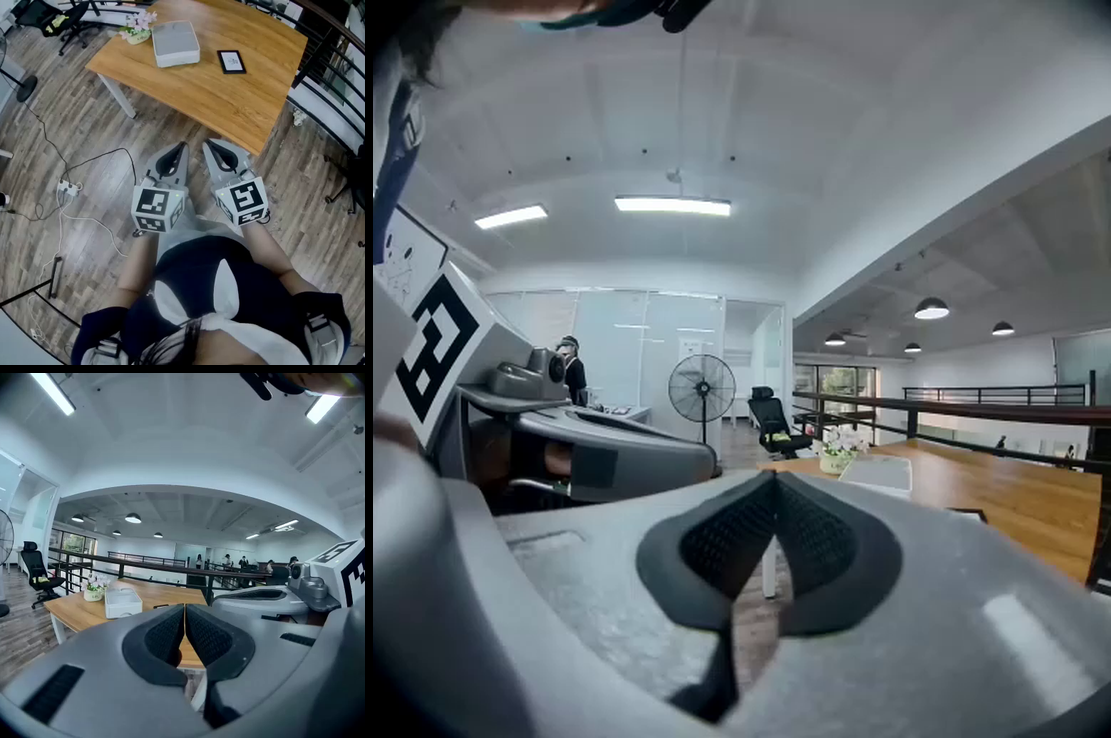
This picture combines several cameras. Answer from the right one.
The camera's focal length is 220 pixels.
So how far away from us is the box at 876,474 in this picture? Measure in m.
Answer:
Somewhere near 0.528m.
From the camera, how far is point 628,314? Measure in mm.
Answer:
It's roughly 3022mm from the lens.
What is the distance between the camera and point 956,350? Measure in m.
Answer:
Approximately 4.312m.
